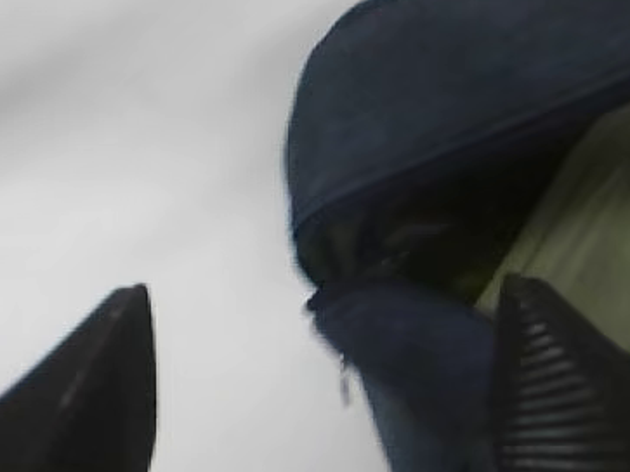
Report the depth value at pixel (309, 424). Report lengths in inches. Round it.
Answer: 14 in.
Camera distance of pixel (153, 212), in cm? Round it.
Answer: 44 cm.
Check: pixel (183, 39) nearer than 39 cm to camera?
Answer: Nope.
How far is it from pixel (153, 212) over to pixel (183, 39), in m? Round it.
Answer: 0.13 m.
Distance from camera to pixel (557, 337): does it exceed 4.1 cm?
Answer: Yep.
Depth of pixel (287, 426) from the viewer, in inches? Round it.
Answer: 14 in.
